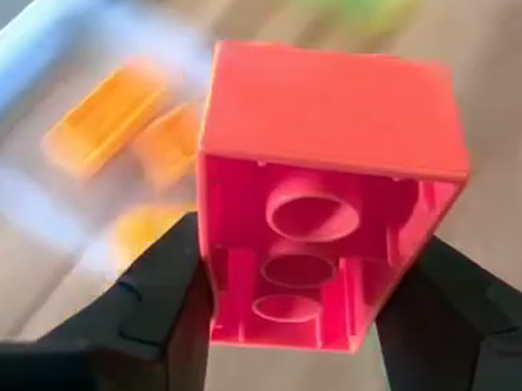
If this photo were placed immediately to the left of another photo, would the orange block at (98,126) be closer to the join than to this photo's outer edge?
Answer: No.
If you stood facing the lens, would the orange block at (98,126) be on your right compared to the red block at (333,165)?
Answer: Yes.
